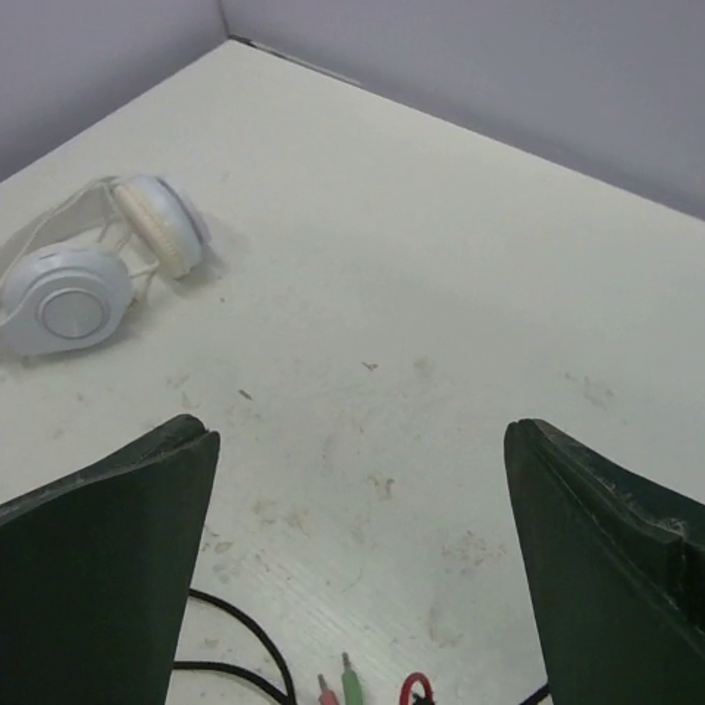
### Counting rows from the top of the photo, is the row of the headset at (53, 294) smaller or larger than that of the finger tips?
Smaller

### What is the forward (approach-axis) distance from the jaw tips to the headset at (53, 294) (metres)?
0.237 m

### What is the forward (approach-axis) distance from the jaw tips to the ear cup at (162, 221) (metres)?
0.307 m

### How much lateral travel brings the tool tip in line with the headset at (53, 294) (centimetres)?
22.1 cm to the left

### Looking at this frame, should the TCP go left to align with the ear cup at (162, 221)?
Yes

